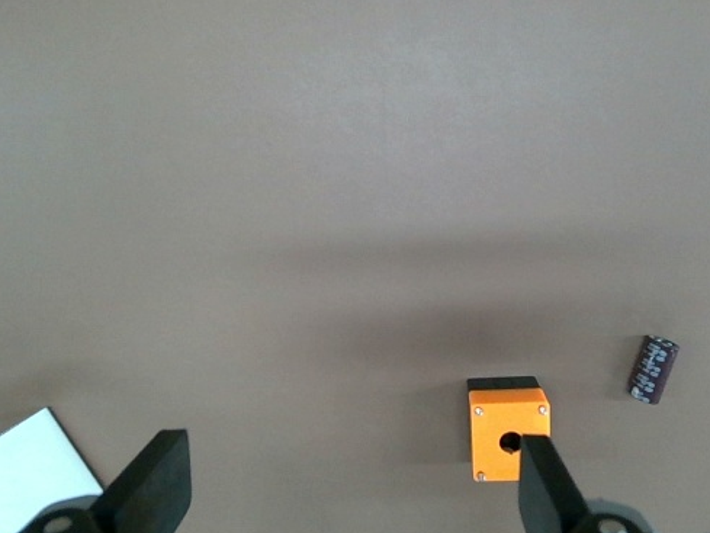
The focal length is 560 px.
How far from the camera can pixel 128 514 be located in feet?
0.40

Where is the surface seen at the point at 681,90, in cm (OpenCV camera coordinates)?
(30.5, -16.4, 49.4)

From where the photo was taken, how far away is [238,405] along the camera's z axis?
0.61 meters

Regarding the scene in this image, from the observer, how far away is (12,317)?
0.63m

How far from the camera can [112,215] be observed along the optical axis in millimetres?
590

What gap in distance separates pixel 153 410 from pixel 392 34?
1.523ft

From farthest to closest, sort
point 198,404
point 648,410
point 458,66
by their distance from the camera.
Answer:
point 198,404
point 648,410
point 458,66

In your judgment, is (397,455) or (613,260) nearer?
(613,260)

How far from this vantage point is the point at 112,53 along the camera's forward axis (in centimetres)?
55.7

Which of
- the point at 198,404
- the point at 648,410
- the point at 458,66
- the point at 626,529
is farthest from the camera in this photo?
the point at 198,404

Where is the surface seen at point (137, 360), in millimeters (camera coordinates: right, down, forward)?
(-230, 100, 619)

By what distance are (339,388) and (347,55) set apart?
0.34 meters

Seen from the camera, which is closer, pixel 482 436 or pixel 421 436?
pixel 482 436

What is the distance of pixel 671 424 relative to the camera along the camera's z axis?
559 millimetres

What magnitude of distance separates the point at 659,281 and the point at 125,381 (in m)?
0.56

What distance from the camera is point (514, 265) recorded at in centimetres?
54.7

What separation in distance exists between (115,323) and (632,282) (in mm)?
533

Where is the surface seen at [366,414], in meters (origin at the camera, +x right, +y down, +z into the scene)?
(0.013, 0.155, 0.598)

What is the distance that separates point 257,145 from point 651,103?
378mm

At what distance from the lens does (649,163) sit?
1.676 ft

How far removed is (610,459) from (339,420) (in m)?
0.29

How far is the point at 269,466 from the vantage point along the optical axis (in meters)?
0.62

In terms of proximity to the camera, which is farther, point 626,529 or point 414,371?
point 414,371
